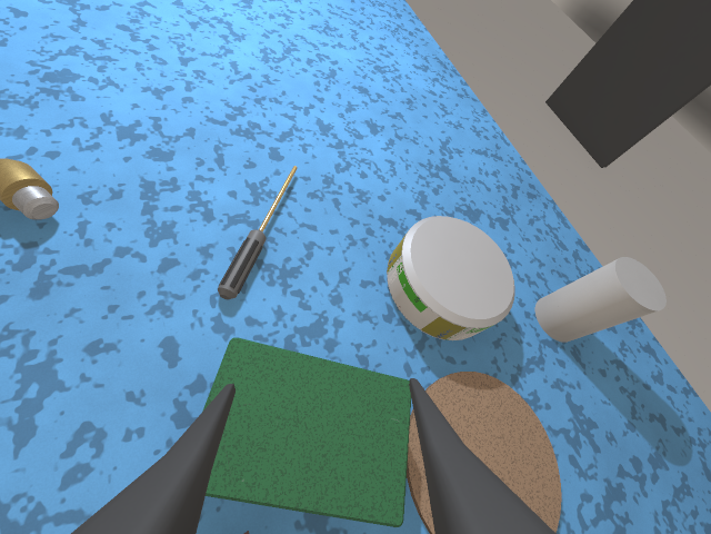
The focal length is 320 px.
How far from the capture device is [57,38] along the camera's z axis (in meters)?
0.251

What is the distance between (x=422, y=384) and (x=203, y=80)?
0.980 feet

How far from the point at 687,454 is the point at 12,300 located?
0.437m

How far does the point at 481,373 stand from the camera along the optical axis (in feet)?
0.702

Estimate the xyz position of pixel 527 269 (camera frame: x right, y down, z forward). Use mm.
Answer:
(150, 2, 281)

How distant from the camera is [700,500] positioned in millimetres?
221

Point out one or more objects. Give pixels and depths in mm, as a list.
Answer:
- sponge (311,435): 137 mm
- coaster (492,439): 194 mm
- screwdriver (248,253): 197 mm
- plug (26,190): 170 mm
- can (450,278): 205 mm
- cylinder (601,300): 211 mm

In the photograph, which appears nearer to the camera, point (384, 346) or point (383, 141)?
point (384, 346)

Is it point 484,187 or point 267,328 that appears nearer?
point 267,328

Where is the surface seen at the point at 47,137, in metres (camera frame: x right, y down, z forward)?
(-0.199, -0.084, 0.208)

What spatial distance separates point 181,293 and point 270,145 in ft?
0.462

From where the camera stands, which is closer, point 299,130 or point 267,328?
point 267,328

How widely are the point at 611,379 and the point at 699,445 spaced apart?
78mm

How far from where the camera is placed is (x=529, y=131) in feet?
7.340

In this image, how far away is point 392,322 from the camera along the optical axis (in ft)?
0.714

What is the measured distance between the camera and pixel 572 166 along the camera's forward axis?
7.161ft

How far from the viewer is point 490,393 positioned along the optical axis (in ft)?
0.685

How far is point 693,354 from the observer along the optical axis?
5.318 ft
